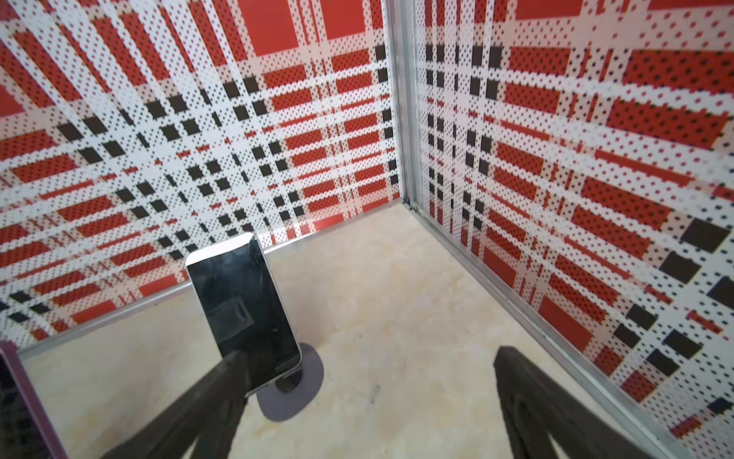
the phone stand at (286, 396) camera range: 313 mm
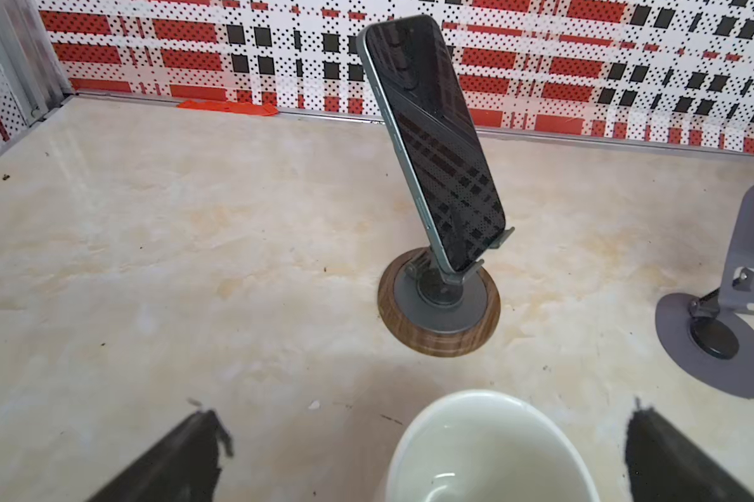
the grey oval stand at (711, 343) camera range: 324 mm
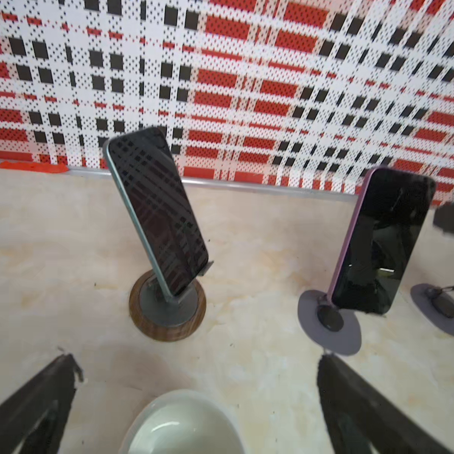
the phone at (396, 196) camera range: 253 mm
